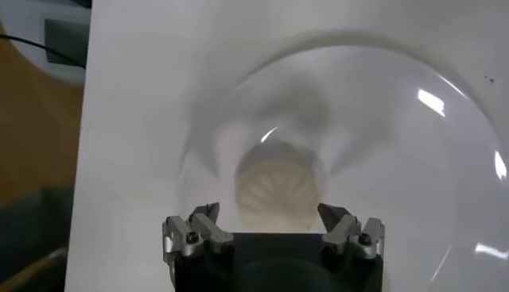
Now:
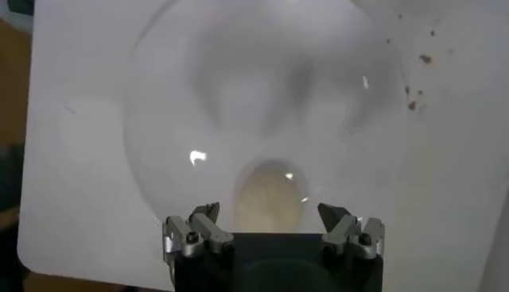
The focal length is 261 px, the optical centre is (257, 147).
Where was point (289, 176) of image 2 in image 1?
hidden
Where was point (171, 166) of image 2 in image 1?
hidden
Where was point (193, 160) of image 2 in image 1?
hidden
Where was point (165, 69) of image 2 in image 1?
[224, 154]
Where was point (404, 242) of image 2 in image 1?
out of view
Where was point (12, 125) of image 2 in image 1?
[46, 168]
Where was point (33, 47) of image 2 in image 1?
[81, 132]
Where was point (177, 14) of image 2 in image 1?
[239, 96]
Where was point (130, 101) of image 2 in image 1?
[186, 192]
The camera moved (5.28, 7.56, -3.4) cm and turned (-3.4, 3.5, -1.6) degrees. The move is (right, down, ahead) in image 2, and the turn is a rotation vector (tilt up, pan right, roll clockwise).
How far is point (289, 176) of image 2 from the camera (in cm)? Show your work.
In image 1: hidden, so can't triangulate
Depth ≈ 31.6 cm
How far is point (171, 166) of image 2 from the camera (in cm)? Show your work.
In image 1: hidden, so can't triangulate
Depth ≈ 30.5 cm
